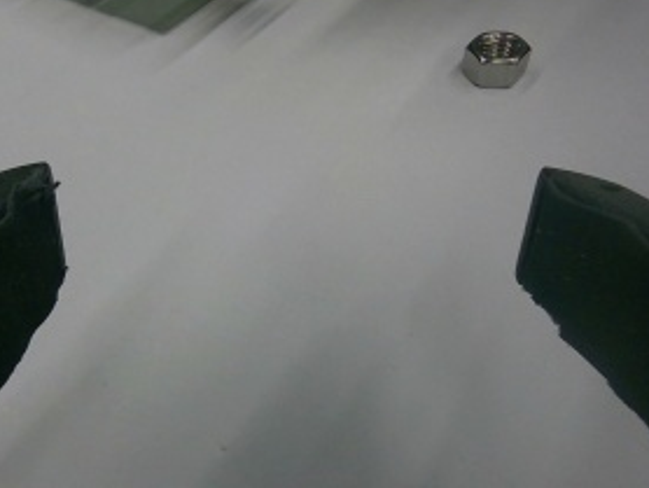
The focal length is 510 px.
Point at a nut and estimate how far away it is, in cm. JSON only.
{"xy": [496, 52], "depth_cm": 19.9}
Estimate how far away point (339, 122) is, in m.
0.199
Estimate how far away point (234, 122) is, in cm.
20.8
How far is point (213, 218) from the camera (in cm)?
17.5
